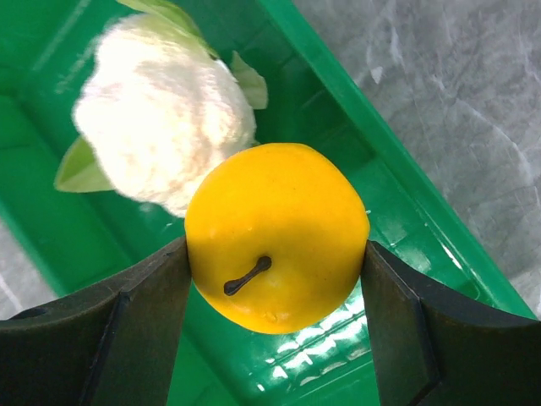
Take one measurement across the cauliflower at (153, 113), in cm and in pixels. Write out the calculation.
Actual span ≈ 8.4 cm
Opposite edges: (101, 168), (210, 55)
Span in the image = √((210 - 101)² + (168 - 55)²) = 157 px
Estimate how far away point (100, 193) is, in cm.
30.3
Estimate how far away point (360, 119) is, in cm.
17.2
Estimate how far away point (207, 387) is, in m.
0.29
